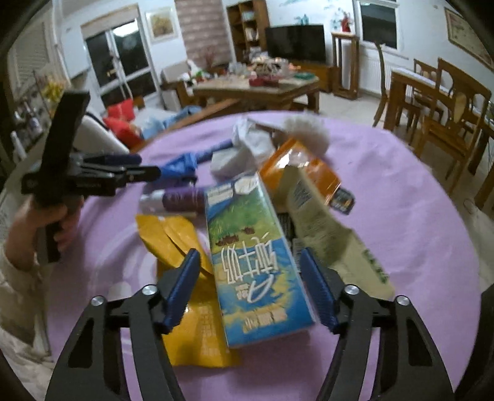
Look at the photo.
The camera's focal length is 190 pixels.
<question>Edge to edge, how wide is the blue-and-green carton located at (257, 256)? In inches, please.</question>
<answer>2 inches</answer>
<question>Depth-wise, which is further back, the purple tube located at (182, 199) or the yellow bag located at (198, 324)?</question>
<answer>The purple tube</answer>
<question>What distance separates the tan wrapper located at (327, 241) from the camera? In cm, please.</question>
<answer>14 centimeters</answer>
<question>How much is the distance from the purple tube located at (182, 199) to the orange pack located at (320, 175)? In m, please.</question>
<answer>0.14 meters</answer>
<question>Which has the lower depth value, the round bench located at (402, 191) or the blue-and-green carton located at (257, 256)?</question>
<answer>The blue-and-green carton</answer>
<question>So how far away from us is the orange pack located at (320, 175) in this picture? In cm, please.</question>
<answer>19 centimeters</answer>
